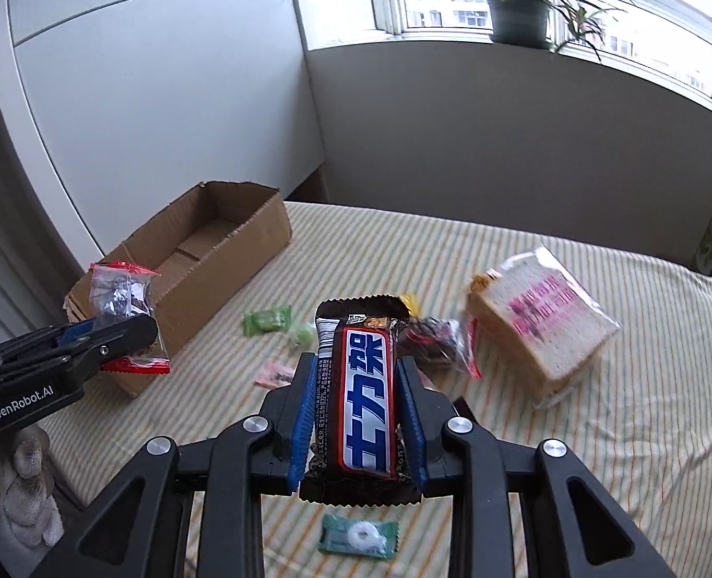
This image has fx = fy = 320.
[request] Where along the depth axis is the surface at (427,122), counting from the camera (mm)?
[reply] 640
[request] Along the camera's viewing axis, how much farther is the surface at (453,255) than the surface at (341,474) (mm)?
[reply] 229
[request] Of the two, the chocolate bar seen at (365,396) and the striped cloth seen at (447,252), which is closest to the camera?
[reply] chocolate bar
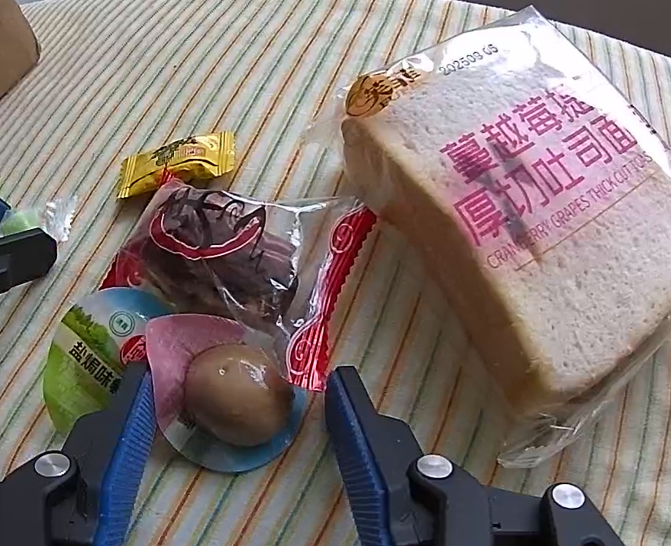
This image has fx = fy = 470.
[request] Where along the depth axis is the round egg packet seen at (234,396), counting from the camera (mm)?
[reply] 105
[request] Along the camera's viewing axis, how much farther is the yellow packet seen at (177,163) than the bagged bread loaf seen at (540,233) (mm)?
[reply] 48
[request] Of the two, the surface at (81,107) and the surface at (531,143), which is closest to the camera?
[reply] surface at (531,143)
